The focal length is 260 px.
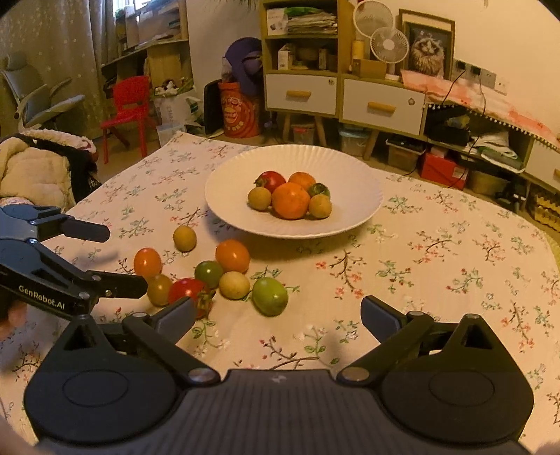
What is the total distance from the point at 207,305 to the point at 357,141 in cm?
117.0

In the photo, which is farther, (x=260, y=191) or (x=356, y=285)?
(x=260, y=191)

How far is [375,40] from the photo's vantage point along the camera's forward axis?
2.893 ft

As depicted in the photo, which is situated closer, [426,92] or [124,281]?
[124,281]

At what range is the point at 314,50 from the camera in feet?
3.441

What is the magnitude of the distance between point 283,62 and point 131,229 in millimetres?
1140

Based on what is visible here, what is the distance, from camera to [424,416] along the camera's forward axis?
0.035 m

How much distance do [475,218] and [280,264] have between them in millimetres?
287

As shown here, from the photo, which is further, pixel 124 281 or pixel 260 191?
pixel 260 191

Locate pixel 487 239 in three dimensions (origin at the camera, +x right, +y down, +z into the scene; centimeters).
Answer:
(27.6, 0.2, 26.2)

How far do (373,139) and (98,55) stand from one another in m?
2.345

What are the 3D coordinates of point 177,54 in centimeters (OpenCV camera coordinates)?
(-74.6, -136.1, 146.7)

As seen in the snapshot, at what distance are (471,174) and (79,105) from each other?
8.841 ft

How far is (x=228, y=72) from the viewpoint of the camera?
127.8 centimetres

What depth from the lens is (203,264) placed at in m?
0.234

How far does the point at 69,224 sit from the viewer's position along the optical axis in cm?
19.5

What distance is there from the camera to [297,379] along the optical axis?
0.175 feet

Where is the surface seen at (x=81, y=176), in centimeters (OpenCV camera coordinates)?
(-49.7, -15.5, 50.6)

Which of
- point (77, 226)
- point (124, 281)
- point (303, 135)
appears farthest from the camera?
point (303, 135)

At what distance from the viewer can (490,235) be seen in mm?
268

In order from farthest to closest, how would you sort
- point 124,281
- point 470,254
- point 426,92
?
point 426,92, point 470,254, point 124,281

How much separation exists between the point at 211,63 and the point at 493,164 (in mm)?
1795

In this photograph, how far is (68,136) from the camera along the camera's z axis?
19.51 inches
